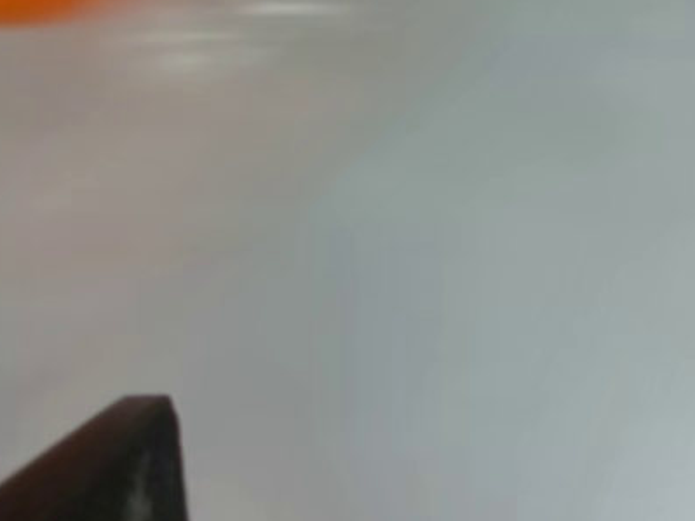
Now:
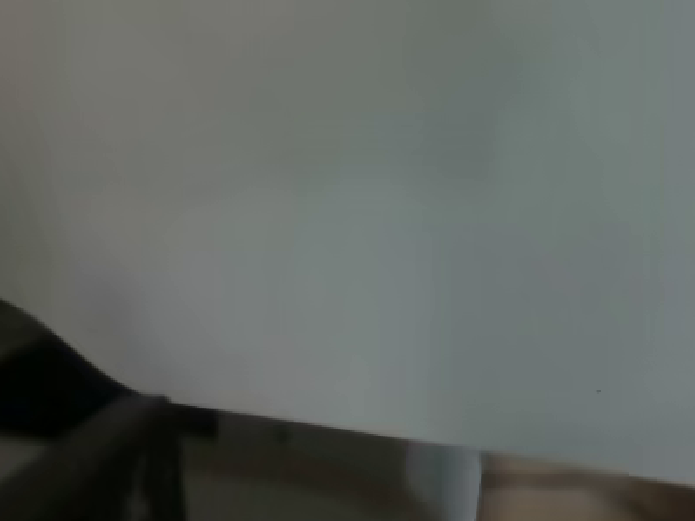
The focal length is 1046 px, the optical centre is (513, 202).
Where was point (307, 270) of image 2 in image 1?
out of view
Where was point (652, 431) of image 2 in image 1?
out of view
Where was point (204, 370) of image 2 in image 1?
out of view
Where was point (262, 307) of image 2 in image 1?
out of view
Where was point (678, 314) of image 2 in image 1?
out of view
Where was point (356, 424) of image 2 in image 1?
out of view
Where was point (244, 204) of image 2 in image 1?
out of view
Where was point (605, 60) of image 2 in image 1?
out of view
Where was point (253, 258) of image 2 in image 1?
out of view
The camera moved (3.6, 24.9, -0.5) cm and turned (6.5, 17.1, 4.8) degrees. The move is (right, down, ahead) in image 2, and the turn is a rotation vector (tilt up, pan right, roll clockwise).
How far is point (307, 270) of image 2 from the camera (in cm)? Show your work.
In image 1: out of view, so can't triangulate
Estimated depth ≈ 28.8 cm
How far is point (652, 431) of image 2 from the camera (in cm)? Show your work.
In image 1: out of view, so can't triangulate
Estimated depth ≈ 29.1 cm
